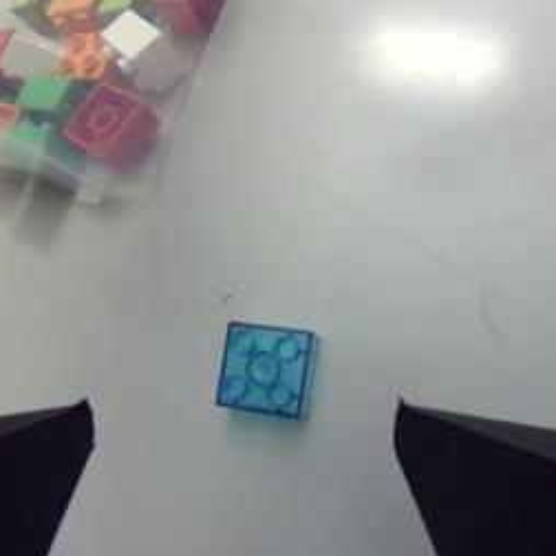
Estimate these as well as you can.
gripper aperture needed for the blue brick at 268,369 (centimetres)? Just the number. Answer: 3.3
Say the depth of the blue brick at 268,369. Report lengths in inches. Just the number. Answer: 6.9
